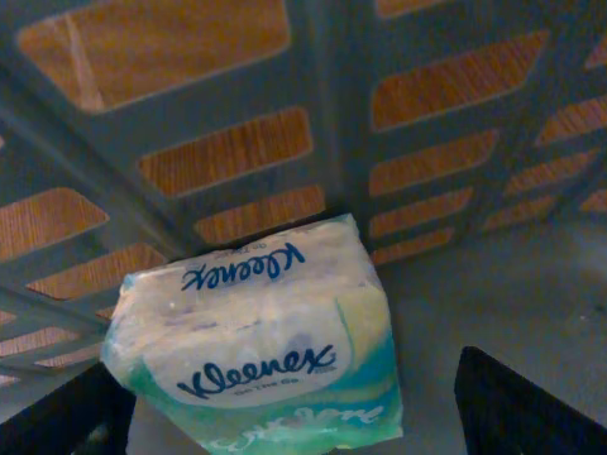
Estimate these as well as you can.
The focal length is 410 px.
Quick one: depth of the spot at pixel (258, 250) (centimetres)? Answer in JSON. -> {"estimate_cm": 8.8}
How far away does the spot at pixel (266, 320) sit from the point where this was shot (centimetres)? Answer in JSON. -> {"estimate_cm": 7.8}
How far is the spot at pixel (261, 379) from me, looking through this camera (centimetres)? Answer in JSON. -> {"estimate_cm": 8.0}
From the camera's point of view, is the spot at pixel (33, 430) or the spot at pixel (190, 408) farther away? Answer in JSON. -> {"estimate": "spot at pixel (190, 408)"}
For this image, determine the depth of the spot at pixel (197, 398). Report lengths in centimetres. Answer in JSON. -> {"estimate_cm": 8.1}
Need depth of the spot at pixel (315, 367) from the camera. Report lengths in centimetres. Answer in JSON. -> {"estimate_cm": 8.0}
